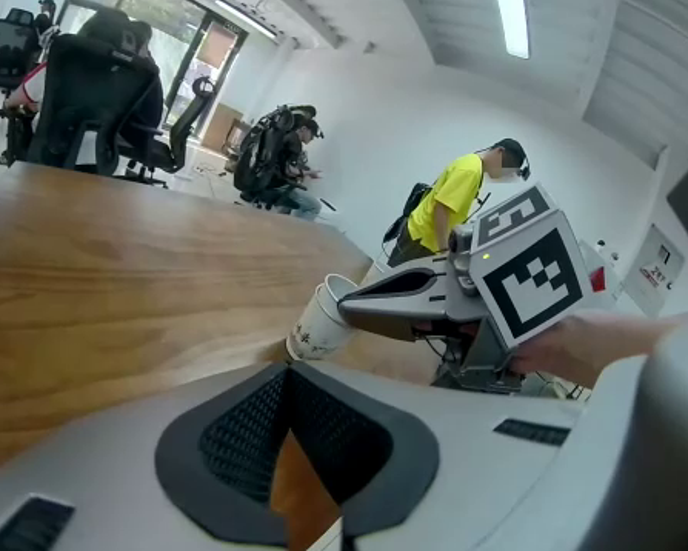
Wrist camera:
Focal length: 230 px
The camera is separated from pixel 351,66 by 9 feet.
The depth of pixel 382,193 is 9 feet.
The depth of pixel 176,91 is 9 feet.
